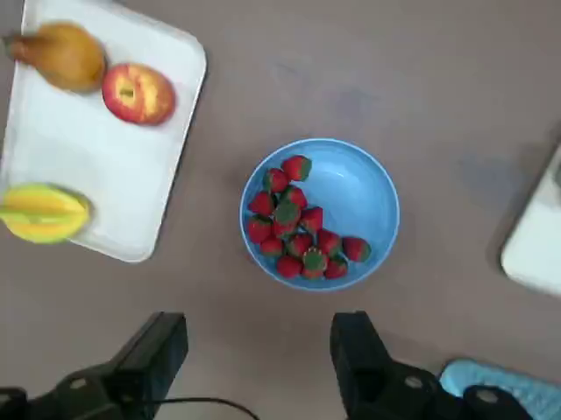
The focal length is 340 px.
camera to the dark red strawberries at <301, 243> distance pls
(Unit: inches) Roughly 16.9 in.
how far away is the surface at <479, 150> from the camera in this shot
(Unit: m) Close to 0.416 m.
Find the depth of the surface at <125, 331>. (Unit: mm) Somewhere near 512 mm.
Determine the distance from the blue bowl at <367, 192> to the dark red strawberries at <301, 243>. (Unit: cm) It's about 10.8 cm.
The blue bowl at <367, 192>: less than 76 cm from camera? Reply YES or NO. YES
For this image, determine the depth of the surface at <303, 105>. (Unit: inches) 16.3 in.
